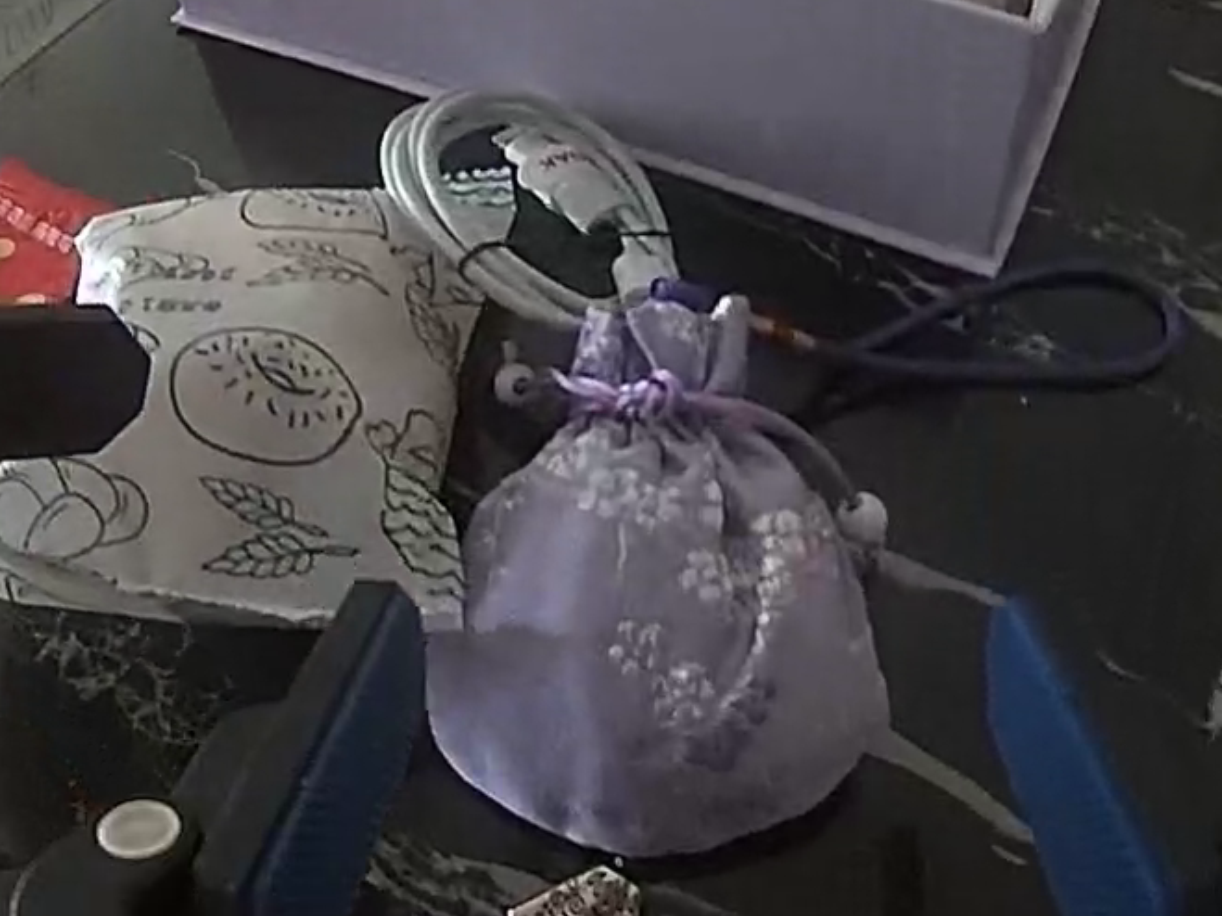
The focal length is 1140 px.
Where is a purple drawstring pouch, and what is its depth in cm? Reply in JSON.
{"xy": [657, 597], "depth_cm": 14.3}
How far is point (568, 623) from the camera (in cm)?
14.2
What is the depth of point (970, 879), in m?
0.147
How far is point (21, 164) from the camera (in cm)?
25.5
